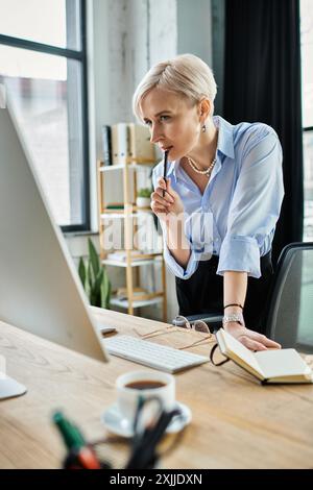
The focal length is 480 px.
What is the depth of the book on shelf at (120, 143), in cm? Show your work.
Endpoints: (120, 123), (121, 163)
Real span: about 29.7 cm
Span in the image = sqrt((121 - 120)^2 + (163 - 123)^2) = 40 px
Distance from the camera = focal length * real span / span in the image = 480 * 29.7 / 40 = 356.4 cm
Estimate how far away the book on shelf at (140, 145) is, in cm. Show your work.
Endpoints: (140, 124), (140, 162)
Real span: about 27.5 cm
Span in the image = 162 - 124 = 38 px
Distance from the camera = focal length * real span / span in the image = 480 * 27.5 / 38 = 347.4 cm
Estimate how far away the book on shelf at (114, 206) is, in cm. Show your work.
Endpoints: (105, 206), (124, 206)
Real span: about 13.7 cm
Span in the image = 124 - 105 = 19 px
Distance from the camera = focal length * real span / span in the image = 480 * 13.7 / 19 = 346.1 cm
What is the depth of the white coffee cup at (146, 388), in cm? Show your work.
Endpoints: (116, 395), (175, 395)
Real span: about 8.1 cm
Span in the image = 175 - 116 = 59 px
Distance from the camera = focal length * real span / span in the image = 480 * 8.1 / 59 = 65.9 cm
